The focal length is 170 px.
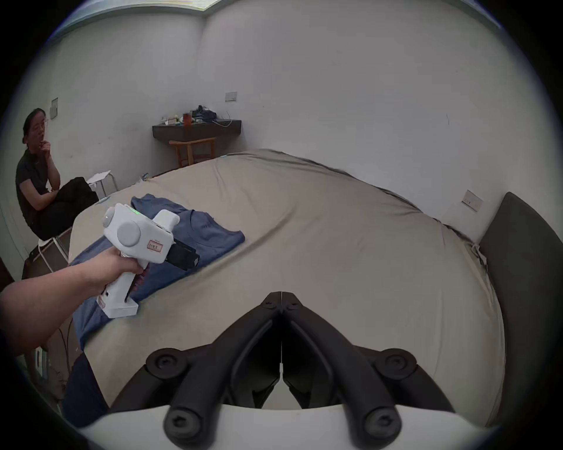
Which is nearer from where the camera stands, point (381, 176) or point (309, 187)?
point (309, 187)

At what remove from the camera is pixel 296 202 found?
66.3 cm

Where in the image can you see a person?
[36, 179]

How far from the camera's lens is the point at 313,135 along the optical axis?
110.0cm

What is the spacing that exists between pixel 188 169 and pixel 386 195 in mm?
1232

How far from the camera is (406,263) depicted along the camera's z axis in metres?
0.458

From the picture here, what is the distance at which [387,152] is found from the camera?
866 millimetres

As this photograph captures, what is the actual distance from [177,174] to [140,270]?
2.430 feet

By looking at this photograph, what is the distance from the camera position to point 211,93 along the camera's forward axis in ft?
4.501

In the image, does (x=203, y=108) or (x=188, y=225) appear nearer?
(x=188, y=225)

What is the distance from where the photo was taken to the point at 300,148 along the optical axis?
1207mm

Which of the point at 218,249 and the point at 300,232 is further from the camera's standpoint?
the point at 300,232

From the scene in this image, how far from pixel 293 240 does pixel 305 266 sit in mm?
97

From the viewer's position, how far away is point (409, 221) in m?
0.704

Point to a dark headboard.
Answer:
(530, 273)

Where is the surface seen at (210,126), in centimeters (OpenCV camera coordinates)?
(-58.0, -81.2, 113.7)

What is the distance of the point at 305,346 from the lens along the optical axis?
64 mm

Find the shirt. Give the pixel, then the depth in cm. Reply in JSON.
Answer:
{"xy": [209, 234], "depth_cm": 44.1}

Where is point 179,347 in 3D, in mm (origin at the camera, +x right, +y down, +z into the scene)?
(-184, 220, 209)

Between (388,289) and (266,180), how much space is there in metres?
0.683
